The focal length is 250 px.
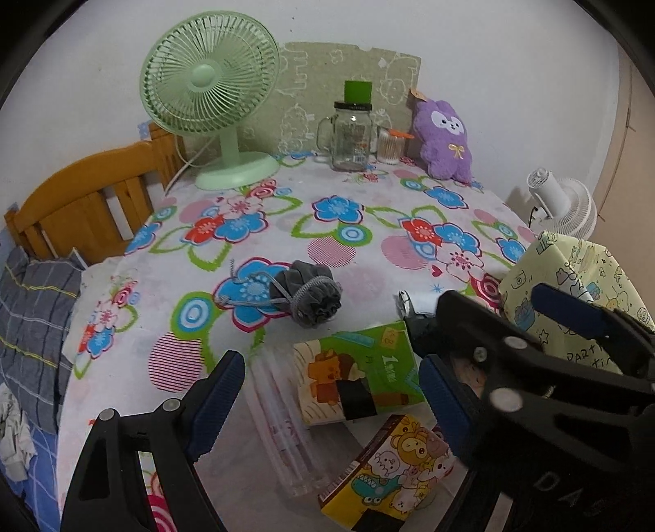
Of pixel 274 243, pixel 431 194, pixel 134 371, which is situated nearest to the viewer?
pixel 134 371

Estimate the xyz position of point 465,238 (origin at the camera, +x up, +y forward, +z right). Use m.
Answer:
(0.067, 0.317, 0.193)

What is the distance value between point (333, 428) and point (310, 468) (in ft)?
0.108

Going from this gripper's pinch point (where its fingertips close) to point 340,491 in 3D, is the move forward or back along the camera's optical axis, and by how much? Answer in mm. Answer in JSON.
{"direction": "back", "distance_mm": 33}

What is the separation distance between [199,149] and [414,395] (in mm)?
637

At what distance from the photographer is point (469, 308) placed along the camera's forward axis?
8.5 cm

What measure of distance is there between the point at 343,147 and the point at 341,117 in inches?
2.33

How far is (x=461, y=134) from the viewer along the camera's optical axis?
1.426ft

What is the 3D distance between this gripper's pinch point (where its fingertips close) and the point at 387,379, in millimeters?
37

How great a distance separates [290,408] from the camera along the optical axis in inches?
6.27

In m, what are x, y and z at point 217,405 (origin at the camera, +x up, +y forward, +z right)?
(-0.044, 0.079, -0.042)

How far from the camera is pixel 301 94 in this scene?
43.6cm

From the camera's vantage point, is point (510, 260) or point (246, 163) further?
point (246, 163)

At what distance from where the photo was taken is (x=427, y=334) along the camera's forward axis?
17.3cm

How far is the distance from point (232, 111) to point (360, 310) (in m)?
0.332

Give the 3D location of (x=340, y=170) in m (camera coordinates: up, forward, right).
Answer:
(0.225, 0.456, 0.021)

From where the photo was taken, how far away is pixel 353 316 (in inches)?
8.64

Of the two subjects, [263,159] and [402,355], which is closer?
[402,355]

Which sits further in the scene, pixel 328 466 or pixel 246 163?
pixel 246 163

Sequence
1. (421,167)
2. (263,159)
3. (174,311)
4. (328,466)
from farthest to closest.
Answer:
1. (421,167)
2. (263,159)
3. (174,311)
4. (328,466)

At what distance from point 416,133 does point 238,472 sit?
641mm

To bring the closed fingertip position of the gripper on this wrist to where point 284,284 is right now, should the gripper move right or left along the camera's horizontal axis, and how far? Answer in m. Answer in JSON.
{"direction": "left", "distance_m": 0.037}

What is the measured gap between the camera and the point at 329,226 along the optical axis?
31.6cm

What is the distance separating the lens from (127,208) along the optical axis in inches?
19.62

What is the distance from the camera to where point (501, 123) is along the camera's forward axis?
0.493m

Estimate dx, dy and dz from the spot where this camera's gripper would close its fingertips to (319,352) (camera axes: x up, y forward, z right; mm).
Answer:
(-5, 14, -6)

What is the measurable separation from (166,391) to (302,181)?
0.382 m
